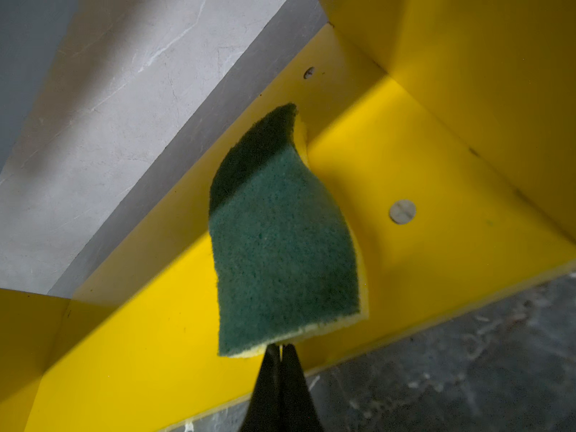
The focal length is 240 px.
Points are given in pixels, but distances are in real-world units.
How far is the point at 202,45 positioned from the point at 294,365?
388mm

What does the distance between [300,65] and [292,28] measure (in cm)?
9.5

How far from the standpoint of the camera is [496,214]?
0.078m

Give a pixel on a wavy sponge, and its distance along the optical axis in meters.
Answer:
(280, 239), 0.101 meters

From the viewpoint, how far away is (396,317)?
8.4cm

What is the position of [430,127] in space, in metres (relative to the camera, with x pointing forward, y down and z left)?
(0.102, -0.034, -0.059)

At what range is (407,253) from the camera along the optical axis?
9.0 centimetres

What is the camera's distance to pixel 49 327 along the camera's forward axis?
13.04 inches

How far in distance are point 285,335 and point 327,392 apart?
35 millimetres

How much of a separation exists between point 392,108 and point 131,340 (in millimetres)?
238

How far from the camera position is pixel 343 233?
3.49 inches

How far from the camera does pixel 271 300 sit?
0.093m

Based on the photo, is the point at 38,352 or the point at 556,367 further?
the point at 38,352

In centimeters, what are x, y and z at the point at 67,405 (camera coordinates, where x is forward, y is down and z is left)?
(22.3, 16.7, 20.7)

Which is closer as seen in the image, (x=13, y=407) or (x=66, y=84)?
(x=13, y=407)

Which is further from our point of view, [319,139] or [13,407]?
[13,407]

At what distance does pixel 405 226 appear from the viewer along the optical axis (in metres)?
0.094

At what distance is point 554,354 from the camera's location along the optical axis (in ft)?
0.223
